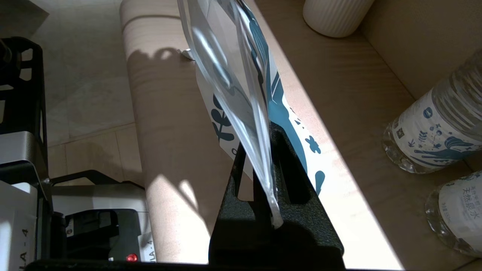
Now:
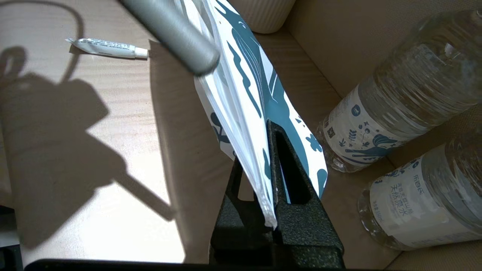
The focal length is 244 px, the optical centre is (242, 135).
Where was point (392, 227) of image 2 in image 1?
[462, 230]
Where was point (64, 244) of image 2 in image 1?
[176, 201]
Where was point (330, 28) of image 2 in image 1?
[406, 31]
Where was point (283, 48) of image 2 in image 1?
[355, 51]
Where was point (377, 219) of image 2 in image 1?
[445, 221]
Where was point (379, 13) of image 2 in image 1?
[465, 14]
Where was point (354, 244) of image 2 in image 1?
[418, 242]
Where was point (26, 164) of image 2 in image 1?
[151, 142]
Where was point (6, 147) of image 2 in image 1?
[138, 130]
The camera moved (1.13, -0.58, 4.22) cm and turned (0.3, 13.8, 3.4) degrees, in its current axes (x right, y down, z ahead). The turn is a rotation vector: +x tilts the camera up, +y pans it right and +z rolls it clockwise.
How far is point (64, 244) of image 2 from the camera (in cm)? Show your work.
Same point in image 1: (176, 201)
Lens distortion: small
With the camera's turn undone = (176, 201) rotated by (-0.3, -13.8, -3.4) degrees = (112, 215)
Disparity in x = 112 − 64 = 48 px
Pixels from centre = 112 − 242 = -130 px
Depth = (focal length × move right − pixels from centre × move ahead) ÷ disparity = (244 × 1.13 − (-130) × 4.22) ÷ 48 = (275.72 − (-548.6)) ÷ 48 = 824.32 ÷ 48 = 17.2 cm
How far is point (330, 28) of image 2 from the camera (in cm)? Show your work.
Same point in image 1: (406, 31)
Lens distortion: small
With the camera's turn undone = (406, 31) rotated by (-0.3, -13.8, -3.4) degrees = (326, 37)
Disparity in y = 37 − 28 = 9 px, too small to triangulate
Estimated depth ≈ 32.1 cm
